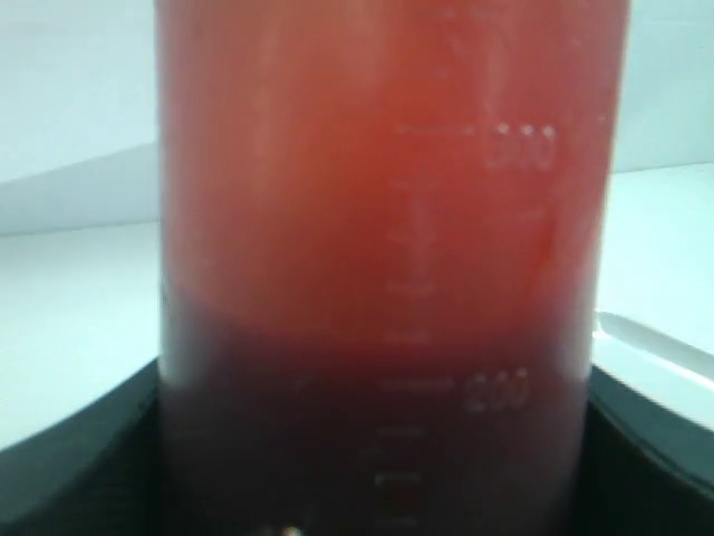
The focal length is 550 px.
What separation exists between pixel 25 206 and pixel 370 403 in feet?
1.070

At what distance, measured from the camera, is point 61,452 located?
7.3 centimetres

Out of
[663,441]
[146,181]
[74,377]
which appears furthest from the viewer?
[146,181]

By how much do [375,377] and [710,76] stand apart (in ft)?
2.099

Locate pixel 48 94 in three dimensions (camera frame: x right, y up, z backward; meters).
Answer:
(-0.155, 0.075, -0.281)

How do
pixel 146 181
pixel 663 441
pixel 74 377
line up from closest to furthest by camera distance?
pixel 663 441
pixel 74 377
pixel 146 181

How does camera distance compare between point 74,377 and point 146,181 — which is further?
point 146,181

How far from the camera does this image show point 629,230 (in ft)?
1.676

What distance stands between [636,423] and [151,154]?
0.320 meters

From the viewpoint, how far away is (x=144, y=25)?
0.923ft

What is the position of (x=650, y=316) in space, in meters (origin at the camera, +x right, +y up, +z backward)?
(0.204, -0.050, -0.382)

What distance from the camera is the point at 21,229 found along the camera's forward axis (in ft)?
1.128

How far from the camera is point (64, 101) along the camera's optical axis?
286mm

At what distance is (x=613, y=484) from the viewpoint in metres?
0.081

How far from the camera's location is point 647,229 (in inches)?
20.42

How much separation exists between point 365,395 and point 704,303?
0.425 m

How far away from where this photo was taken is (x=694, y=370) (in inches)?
13.06

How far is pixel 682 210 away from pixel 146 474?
0.617 metres

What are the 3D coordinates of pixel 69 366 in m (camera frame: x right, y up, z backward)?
(-0.134, -0.058, -0.260)

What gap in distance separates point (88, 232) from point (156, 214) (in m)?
0.044

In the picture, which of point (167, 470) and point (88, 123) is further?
point (88, 123)

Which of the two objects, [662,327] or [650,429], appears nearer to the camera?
[650,429]

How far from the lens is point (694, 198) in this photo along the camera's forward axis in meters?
0.607
